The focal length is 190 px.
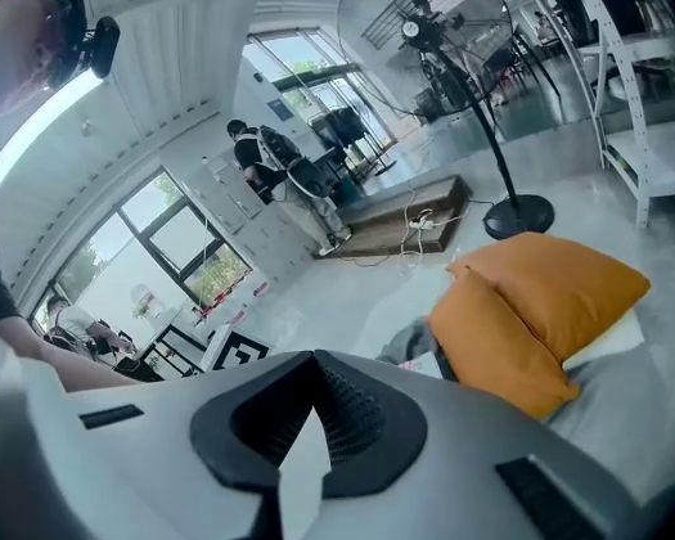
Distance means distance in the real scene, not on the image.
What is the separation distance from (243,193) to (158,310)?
180.2 cm

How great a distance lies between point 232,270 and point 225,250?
0.351 meters

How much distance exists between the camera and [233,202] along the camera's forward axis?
209.5 centimetres

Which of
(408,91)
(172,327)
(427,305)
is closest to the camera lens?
(427,305)

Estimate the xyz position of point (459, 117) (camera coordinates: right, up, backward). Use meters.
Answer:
(2.093, 2.426, -2.434)

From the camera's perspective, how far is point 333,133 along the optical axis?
10.165 ft

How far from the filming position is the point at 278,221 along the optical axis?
2429mm

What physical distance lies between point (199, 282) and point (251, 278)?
1007 millimetres

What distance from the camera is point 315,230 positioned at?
2.091 meters

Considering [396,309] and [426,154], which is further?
[426,154]

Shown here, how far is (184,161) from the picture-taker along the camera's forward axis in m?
2.084

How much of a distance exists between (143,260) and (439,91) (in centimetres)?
769.7

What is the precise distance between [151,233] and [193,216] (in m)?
0.719

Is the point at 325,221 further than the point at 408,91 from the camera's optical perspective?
No

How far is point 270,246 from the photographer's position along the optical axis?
239.6cm

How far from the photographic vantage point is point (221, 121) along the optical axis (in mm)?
2279

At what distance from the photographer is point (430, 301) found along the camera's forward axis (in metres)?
0.711

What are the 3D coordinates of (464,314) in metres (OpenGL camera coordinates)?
(0.287, -0.102, -0.404)

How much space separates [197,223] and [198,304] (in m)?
1.278

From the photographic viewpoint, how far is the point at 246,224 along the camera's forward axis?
2.204m

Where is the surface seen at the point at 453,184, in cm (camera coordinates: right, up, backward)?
(87.3, 61.4, -127.9)

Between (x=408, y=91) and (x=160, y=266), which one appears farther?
(x=408, y=91)

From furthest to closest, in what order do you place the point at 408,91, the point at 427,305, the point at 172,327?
the point at 408,91
the point at 172,327
the point at 427,305
